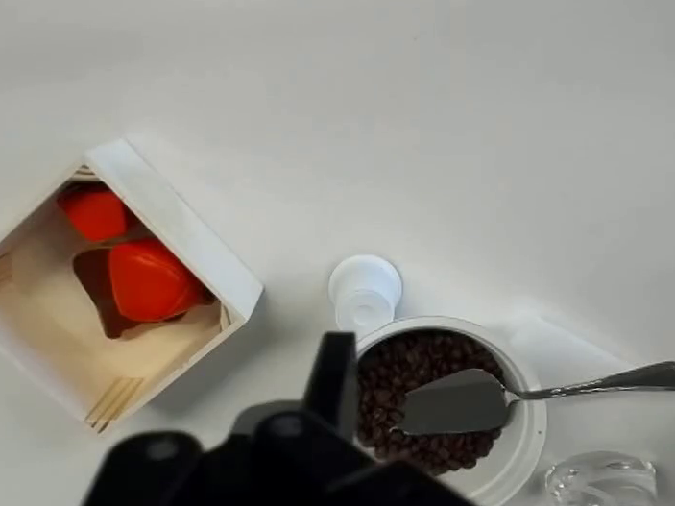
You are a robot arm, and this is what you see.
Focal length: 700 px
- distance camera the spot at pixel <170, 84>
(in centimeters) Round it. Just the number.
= 47
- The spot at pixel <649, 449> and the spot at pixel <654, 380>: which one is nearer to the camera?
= spot at pixel <654, 380>
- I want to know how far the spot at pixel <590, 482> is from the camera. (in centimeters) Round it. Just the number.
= 52
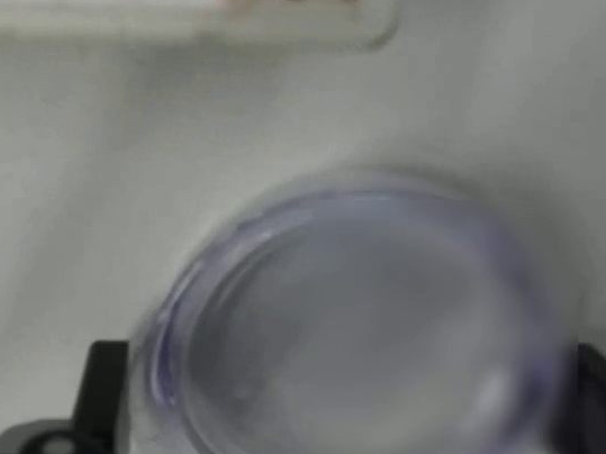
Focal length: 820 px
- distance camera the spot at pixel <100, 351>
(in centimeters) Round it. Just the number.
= 15
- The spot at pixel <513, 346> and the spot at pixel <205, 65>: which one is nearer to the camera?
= spot at pixel <205, 65>
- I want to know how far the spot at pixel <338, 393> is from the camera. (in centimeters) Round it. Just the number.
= 17
